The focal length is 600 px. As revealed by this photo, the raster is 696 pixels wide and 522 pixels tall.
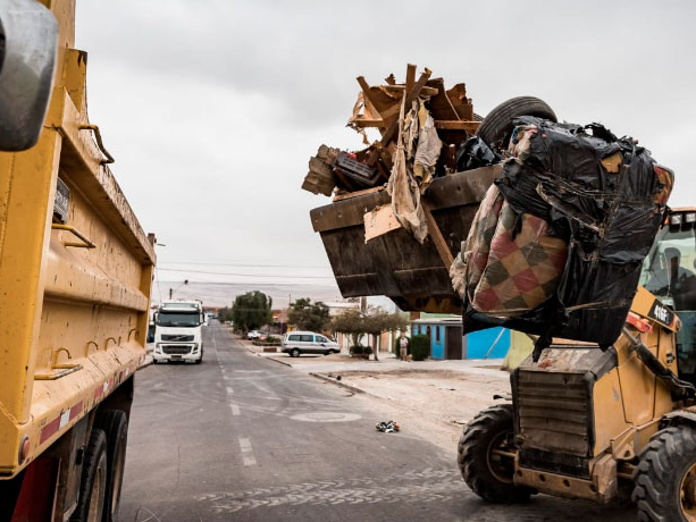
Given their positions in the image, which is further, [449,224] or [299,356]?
[299,356]

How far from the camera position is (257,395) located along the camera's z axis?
49.9 ft

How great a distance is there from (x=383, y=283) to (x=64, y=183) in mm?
2985

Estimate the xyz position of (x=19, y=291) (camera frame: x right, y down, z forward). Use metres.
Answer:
(-1.06, 0.10, 1.95)

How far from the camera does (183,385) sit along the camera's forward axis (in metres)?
17.5

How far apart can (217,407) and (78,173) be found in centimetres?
1067

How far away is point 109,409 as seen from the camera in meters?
4.93

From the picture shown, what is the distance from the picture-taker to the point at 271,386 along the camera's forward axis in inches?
700

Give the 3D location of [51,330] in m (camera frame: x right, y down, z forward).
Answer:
(-1.23, 0.29, 2.52)

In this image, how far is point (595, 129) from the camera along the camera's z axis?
365 cm

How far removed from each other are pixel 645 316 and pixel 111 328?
13.7ft

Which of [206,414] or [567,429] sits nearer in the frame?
[567,429]

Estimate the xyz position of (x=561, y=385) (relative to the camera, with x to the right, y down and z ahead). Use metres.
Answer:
(1.67, 0.97, 4.69)

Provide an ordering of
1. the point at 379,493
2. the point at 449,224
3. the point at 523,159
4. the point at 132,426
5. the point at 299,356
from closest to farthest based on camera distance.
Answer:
the point at 523,159, the point at 449,224, the point at 379,493, the point at 132,426, the point at 299,356

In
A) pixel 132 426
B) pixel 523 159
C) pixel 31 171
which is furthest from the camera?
pixel 132 426

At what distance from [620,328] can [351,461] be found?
15.4ft

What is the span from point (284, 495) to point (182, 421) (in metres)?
5.35

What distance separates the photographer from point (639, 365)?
4.90 meters

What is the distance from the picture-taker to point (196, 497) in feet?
19.4

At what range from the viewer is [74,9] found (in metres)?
2.38

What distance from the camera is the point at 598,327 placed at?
3572 mm

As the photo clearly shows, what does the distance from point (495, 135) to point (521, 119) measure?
624 millimetres
